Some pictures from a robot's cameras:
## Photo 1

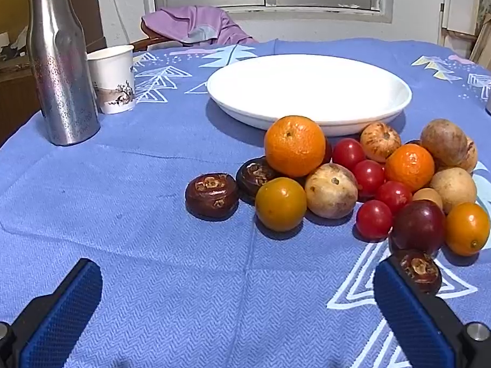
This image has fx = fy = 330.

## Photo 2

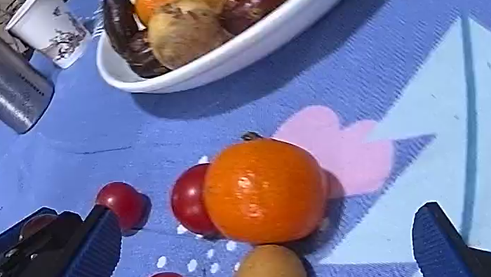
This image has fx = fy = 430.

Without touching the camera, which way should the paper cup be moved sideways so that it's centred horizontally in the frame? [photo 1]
right
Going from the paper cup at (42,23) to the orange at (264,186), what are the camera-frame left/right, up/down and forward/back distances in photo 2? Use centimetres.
right by 24.0, down by 10.7, back by 26.8
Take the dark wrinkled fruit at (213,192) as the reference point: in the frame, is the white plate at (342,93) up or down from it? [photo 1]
up
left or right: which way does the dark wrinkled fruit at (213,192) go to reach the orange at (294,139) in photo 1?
right
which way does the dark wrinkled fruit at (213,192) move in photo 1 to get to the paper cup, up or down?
up
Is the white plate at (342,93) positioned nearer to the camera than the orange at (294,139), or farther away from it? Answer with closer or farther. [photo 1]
farther
